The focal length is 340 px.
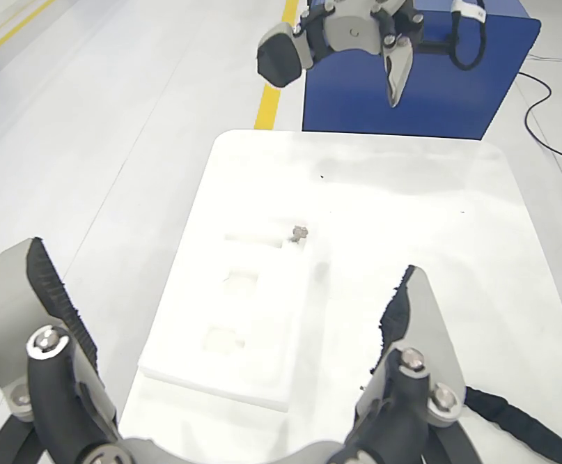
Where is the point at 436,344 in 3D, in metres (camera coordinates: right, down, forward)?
(0.042, 0.030, 0.093)

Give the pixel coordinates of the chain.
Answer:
[536,441]

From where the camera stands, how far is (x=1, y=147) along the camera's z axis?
1693mm

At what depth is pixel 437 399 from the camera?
81 mm

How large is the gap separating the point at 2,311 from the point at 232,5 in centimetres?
324.6

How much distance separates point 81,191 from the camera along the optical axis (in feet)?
4.851

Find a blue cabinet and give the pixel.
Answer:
(411, 84)

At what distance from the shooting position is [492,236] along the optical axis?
597mm

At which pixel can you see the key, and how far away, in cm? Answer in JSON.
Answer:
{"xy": [301, 231], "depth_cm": 55.2}

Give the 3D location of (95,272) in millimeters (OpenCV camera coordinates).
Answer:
(-726, 158, 1216)

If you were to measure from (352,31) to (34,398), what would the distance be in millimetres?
358

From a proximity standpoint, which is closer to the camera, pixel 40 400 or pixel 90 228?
pixel 40 400

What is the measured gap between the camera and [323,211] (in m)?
0.629

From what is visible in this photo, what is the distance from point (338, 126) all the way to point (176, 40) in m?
2.118

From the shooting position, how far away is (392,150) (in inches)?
28.88

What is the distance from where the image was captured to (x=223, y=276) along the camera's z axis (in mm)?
505

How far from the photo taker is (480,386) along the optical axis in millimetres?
446

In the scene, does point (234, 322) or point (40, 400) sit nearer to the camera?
point (40, 400)

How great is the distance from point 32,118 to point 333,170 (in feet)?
6.787

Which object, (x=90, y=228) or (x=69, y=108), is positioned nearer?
(x=90, y=228)
